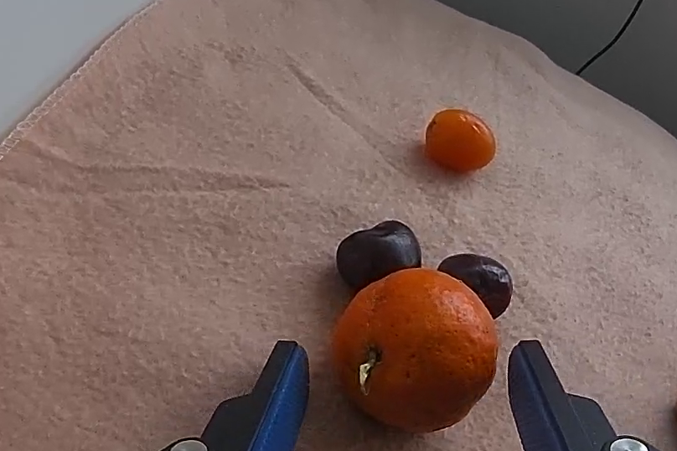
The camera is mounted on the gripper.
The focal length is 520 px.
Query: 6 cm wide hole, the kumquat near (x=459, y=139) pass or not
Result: Yes.
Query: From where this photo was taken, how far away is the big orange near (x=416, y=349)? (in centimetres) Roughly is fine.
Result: About 11 cm from the camera.
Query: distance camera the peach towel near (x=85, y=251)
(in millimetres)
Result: Estimated at 120 mm.
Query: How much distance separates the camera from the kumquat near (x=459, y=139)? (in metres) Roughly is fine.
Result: That's 0.20 m.
